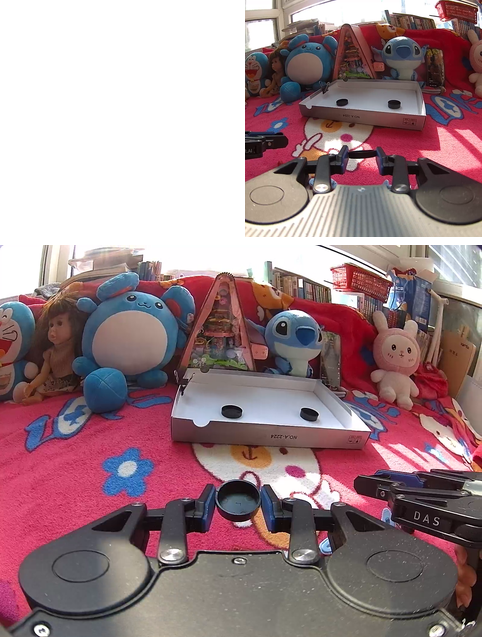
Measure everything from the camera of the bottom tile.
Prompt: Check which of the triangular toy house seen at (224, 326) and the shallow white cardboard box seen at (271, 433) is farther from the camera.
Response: triangular toy house

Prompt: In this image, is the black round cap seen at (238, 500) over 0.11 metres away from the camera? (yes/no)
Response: Yes

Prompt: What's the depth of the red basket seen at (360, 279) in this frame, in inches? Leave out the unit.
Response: 20.4

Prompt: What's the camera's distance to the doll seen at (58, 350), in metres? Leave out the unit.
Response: 0.332

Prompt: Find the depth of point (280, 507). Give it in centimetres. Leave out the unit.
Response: 10.8

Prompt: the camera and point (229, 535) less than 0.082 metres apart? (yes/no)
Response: No

